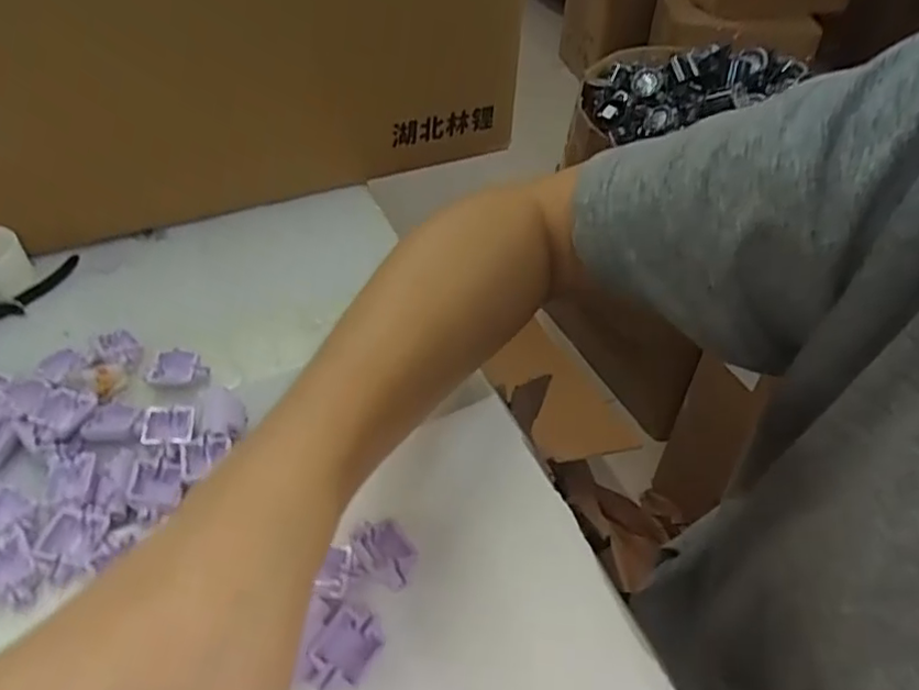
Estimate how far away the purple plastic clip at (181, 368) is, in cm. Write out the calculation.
Edges: (147, 373), (209, 373)
Real size ≈ 3.0 cm
Apparent size = 209 - 147 = 62 px
Focal length ≈ 670 px
Depth = focal length · real size / apparent size = 670 · 3.0 / 62 = 32.4 cm
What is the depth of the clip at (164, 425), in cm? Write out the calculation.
Edges: (141, 425), (194, 425)
Real size ≈ 2.3 cm
Apparent size = 194 - 141 = 53 px
Depth = focal length · real size / apparent size = 670 · 2.3 / 53 = 29.1 cm
